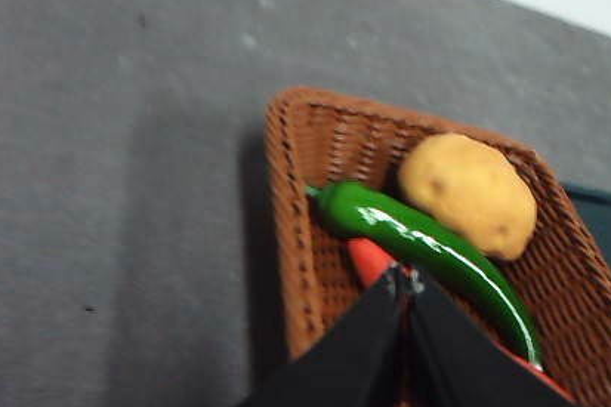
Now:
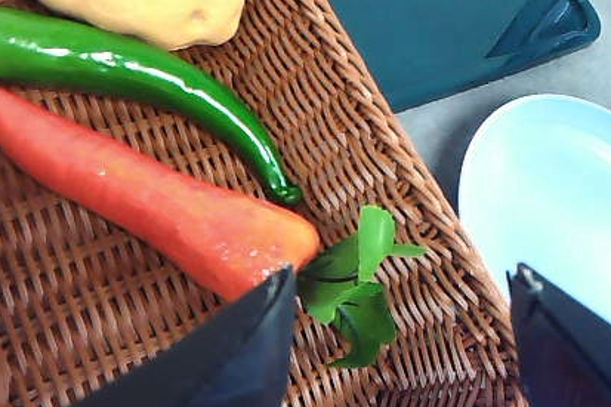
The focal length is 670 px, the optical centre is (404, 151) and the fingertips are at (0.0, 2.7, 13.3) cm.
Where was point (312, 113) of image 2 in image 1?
[575, 325]
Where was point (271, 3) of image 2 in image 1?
[550, 240]
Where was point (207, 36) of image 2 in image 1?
[503, 250]
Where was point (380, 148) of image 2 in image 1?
out of view
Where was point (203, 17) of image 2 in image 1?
[505, 233]
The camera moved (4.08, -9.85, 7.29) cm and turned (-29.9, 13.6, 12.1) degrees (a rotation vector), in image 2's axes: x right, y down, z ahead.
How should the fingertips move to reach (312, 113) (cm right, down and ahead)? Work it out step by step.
In image 1: (575, 325)
Lens distortion: small
With the camera's turn undone = (575, 325) rotated by (29.9, -13.6, -12.1) degrees = (406, -54)
Disparity in y = -54 − 113 = -167 px
Pixels from centre = -54 − 151 = -205 px
Depth = (focal length × move down − pixels from centre × move ahead) ÷ disparity = (670 × (-9.85) − (-205) × 7.29) ÷ (-167) = (-6599.5 − (-1494.45)) ÷ (-167) = -5105.05 ÷ (-167) = 30.6 cm
Right of the camera = (x − centre x) × depth ÷ focal length = (312 − 404) × 30.6 ÷ 670 = -4.2 cm
Down from the camera = (y − centre y) × depth ÷ focal length = (113 − 151) × 30.6 ÷ 670 = -1.7 cm
From the fingertips = (right, down, depth) − fingertips = (-4.2, -1.7, 30.6) − (0.0, 2.7, 13.3) = (-4.2, -4.4, 17.3) cm
Between the fingers? no
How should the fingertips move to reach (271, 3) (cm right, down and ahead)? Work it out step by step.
In image 1: (550, 240)
Lens distortion: small
With the camera's turn undone = (550, 240) rotated by (29.9, -13.6, -12.1) degrees = (368, -139)
Disparity in y = -139 − 3 = -142 px
Pixels from centre = -139 − 151 = -290 px
Depth = (focal length × move down − pixels from centre × move ahead) ÷ disparity = (670 × (-9.85) − (-290) × 7.29) ÷ (-142) = (-6599.5 − (-2114.1)) ÷ (-142) = -4485.4 ÷ (-142) = 31.6 cm
Right of the camera = (x − centre x) × depth ÷ focal length = (271 − 404) × 31.6 ÷ 670 = -6.3 cm
Down from the camera = (y − centre y) × depth ÷ focal length = (3 − 151) × 31.6 ÷ 670 = -7.0 cm
From the fingertips = (right, down, depth) − fingertips = (-6.3, -7.0, 31.6) − (0.0, 2.7, 13.3) = (-6.3, -9.7, 18.3) cm
Between the fingers? no
